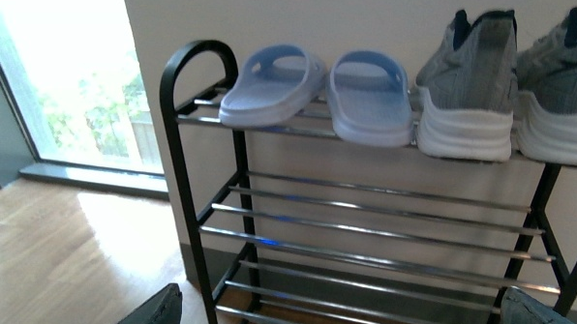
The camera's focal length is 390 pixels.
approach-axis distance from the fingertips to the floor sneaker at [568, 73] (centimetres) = 25.0
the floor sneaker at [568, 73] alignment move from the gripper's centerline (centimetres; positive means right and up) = 20.1, 1.1
